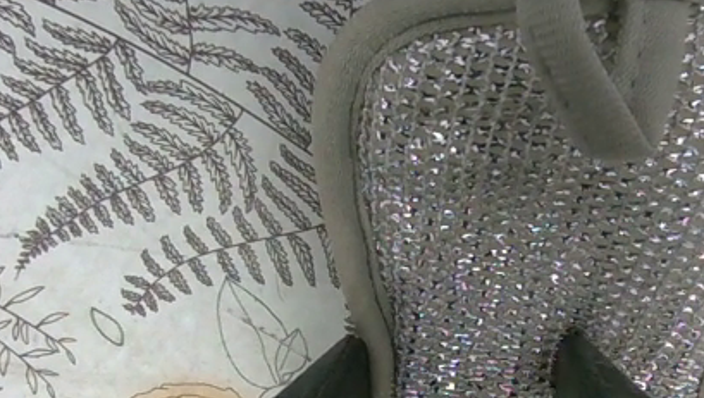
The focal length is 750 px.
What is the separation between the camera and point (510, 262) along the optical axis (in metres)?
0.135

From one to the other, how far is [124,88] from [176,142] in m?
0.013

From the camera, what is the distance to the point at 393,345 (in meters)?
0.144

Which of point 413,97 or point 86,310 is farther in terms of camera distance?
point 86,310

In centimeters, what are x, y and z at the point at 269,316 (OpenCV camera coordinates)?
(-1.6, 2.4, 15.4)

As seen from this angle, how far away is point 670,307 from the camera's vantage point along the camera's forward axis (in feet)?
0.440

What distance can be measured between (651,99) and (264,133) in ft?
0.229

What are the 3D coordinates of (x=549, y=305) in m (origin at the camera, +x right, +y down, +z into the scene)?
(0.038, 0.020, 0.136)

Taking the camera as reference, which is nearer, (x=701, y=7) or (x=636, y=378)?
(x=701, y=7)

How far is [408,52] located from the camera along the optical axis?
12.8 cm

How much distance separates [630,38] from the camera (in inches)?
4.66

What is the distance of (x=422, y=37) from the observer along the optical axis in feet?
0.416

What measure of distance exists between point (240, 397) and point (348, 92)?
7.1 centimetres

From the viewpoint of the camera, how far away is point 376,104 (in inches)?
5.19

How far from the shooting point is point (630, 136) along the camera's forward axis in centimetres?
12.1

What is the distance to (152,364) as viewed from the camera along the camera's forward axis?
0.528 feet

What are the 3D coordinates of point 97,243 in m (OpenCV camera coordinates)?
(-0.049, 0.009, 0.154)

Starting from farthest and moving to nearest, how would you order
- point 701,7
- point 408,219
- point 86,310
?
point 86,310, point 408,219, point 701,7

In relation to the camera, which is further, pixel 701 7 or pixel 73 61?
pixel 73 61

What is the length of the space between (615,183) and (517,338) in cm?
3.5

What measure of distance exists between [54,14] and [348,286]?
0.071 metres

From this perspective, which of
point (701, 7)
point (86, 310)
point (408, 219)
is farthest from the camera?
point (86, 310)
